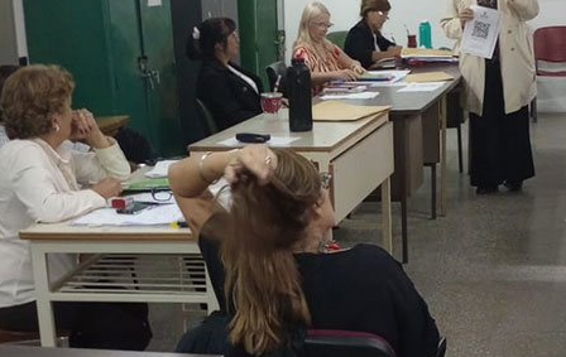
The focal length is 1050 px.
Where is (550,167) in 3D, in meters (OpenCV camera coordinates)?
(1.88, -0.08, 7.33)

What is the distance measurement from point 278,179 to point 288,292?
23 centimetres

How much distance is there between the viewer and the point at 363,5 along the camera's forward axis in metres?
7.28

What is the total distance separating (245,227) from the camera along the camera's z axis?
2214 millimetres

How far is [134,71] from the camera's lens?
5.66 m

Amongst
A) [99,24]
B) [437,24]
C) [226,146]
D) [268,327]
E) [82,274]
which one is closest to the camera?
[268,327]

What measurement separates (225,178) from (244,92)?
313 centimetres

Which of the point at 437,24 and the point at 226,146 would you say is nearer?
the point at 226,146

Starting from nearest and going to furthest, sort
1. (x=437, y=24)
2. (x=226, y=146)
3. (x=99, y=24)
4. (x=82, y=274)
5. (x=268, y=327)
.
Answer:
(x=268, y=327)
(x=82, y=274)
(x=226, y=146)
(x=99, y=24)
(x=437, y=24)

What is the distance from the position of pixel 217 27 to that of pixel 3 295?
8.26 feet

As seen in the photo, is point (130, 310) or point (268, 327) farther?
point (130, 310)

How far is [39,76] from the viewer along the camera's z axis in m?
3.35

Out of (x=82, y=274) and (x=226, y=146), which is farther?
(x=226, y=146)

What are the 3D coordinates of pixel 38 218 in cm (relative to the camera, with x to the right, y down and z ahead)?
(-73, 12, 314)

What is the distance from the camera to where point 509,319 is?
4.23 meters

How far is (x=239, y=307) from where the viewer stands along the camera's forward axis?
2.17m

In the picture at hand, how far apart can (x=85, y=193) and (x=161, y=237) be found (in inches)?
16.2

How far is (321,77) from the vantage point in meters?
6.06

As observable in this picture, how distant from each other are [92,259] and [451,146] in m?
5.42

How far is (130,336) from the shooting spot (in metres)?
3.34

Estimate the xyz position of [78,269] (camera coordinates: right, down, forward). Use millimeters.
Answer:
(-635, 284, 3270)

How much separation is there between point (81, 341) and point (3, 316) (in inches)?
10.4

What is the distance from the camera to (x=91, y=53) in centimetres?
537
